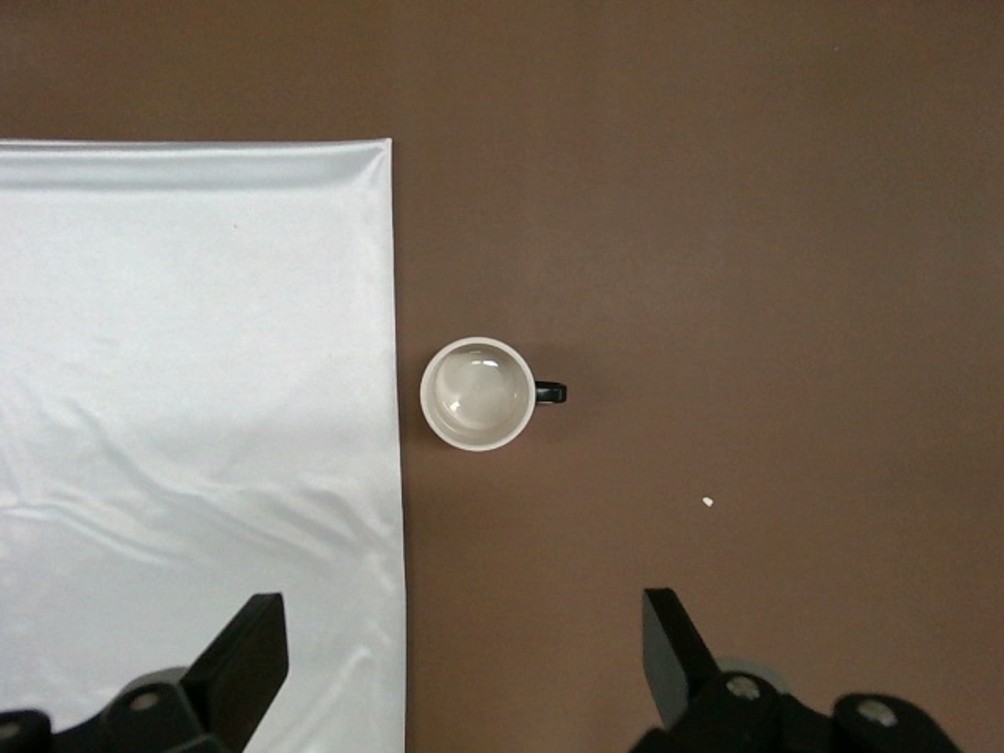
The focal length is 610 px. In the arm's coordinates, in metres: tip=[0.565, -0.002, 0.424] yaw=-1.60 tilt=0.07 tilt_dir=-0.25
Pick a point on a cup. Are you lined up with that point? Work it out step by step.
Cup: at (482, 392)
Where the gripper would land: (483, 421)
Gap right in the image ≈ -0.001 m
Gap up in the image ≈ 0.027 m
Image right, in the arm's axes = (cos(yaw), sin(yaw)) = (cos(-1.60), sin(-1.60)) = (-0.029, -1.000)
Image up, in the arm's axes = (-sin(yaw), cos(yaw)) = (1.000, -0.029)
Move = gap right × image right + gap up × image up = -0.001 × (-0.029, -1.000) + 0.027 × (1.000, -0.029) = (0.027, 0.000) m
Target = tip + move = (0.565, -0.002) + (0.027, 0.000) = (0.592, -0.002) m
Distance to move = √(0.027² + 0.000²) = 0.027 m
Lined up (within 0.02 m)? 0.027 ≥ 0.02, so no
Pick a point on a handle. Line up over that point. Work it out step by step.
Handle: at (549, 391)
Where the gripper would land: (483, 421)
Gap right in the image ≈ 0.061 m
Gap up in the image ≈ 0.030 m
Image right, in the arm's axes = (cos(yaw), sin(yaw)) = (cos(-1.60), sin(-1.60)) = (-0.029, -1.000)
Image up, in the arm's axes = (-sin(yaw), cos(yaw)) = (1.000, -0.029)
Move = gap right × image right + gap up × image up = 0.061 × (-0.029, -1.000) + 0.030 × (1.000, -0.029) = (0.028, -0.062) m
Target = tip + move = (0.565, -0.002) + (0.028, -0.062) = (0.593, -0.064) m
Distance to move = √(0.028² + (-0.062)²) = 0.068 m
Lined up before the move (within 0.02 m)? 0.068 ≥ 0.02, so no
